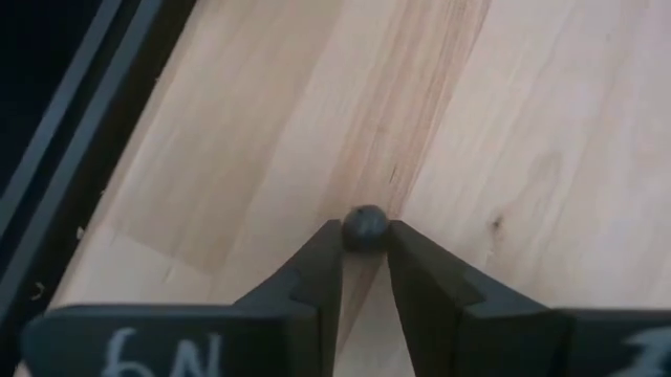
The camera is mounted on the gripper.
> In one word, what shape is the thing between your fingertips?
Round
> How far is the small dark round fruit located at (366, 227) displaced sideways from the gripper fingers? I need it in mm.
1 millimetre left
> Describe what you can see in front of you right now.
A small, dark, round object, possibly a berry, sits between the tips of two dark gripper fingers. Below it is a pale wooden surface with visible grain and a small knot to the right. A black object or edge runs diagonally across the upper left corner.
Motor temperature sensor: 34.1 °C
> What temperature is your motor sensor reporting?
34.1 °C
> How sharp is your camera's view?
Somewhat soft and blurry
